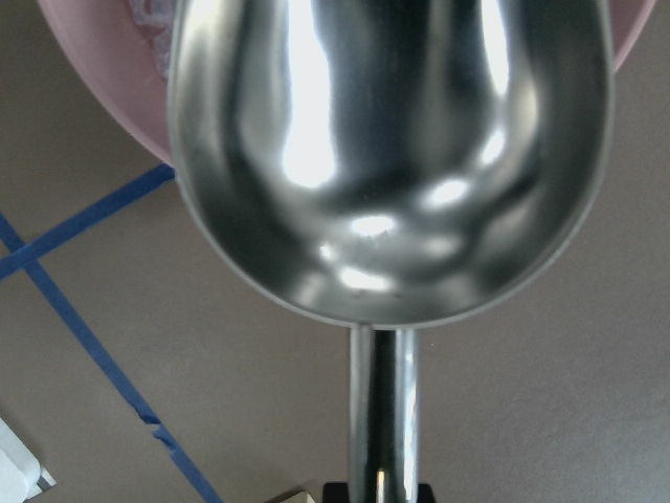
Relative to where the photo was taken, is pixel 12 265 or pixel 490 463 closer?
pixel 12 265

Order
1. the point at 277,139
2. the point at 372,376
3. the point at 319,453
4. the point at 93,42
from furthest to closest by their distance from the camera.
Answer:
the point at 319,453 → the point at 93,42 → the point at 277,139 → the point at 372,376

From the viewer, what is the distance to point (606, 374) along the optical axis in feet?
0.976

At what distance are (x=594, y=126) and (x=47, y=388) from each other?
31.6 cm

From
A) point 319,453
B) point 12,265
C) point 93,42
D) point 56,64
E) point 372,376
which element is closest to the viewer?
point 372,376

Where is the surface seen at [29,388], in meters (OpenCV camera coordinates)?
(-0.186, 0.084, 0.293)

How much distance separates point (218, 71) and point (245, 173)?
0.027 metres

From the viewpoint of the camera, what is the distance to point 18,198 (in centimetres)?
26.1

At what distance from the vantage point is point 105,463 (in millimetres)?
308

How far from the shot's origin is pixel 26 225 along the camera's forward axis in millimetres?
265

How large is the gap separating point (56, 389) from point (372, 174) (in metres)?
0.266

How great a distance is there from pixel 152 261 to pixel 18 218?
7.5 cm

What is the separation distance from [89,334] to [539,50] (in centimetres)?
27.3

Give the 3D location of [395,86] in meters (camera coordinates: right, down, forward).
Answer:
(0.015, -0.042, 0.125)

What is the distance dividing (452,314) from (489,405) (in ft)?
0.691

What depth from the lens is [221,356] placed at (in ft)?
0.949

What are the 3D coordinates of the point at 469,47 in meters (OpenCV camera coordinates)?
(0.035, -0.053, 0.128)

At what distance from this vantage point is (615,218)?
0.887 ft

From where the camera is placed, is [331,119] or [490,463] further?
[490,463]

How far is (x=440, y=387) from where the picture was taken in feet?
0.977

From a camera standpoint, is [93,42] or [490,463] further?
[490,463]

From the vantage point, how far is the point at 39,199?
262mm

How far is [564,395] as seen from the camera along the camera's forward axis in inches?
11.86
